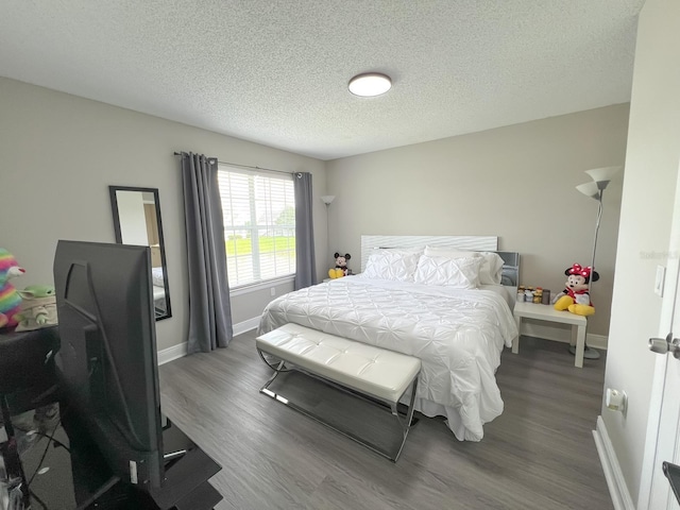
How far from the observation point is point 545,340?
3.00m

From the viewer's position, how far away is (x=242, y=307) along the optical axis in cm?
353

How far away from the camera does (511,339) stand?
259cm

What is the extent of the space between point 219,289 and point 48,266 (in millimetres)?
1349

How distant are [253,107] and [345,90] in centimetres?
87

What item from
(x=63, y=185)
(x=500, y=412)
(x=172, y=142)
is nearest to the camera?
(x=500, y=412)

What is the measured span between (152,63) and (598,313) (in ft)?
14.4

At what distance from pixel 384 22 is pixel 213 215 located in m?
2.44

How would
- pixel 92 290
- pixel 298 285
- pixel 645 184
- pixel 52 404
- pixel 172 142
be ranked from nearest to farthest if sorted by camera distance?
pixel 92 290 → pixel 52 404 → pixel 645 184 → pixel 172 142 → pixel 298 285

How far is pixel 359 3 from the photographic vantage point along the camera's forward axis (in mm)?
1326

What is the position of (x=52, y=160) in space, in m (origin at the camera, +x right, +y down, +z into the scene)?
(-2.18, -0.71, 2.06)

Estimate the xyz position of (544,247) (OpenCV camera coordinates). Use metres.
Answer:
(2.23, -0.09, 2.97)

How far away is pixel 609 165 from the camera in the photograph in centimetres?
262

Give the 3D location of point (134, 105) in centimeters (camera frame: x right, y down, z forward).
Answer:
(-178, -130, 236)

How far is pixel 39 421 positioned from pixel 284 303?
66.5 inches

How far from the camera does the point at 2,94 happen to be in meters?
1.85

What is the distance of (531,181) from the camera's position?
117 inches

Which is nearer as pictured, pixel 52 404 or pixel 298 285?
pixel 52 404

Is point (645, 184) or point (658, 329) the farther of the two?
point (645, 184)

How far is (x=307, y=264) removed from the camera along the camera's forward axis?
4.27 m

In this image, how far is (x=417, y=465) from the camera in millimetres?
1530

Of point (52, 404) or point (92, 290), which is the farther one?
point (52, 404)

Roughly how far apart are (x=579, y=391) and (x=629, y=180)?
5.38 ft
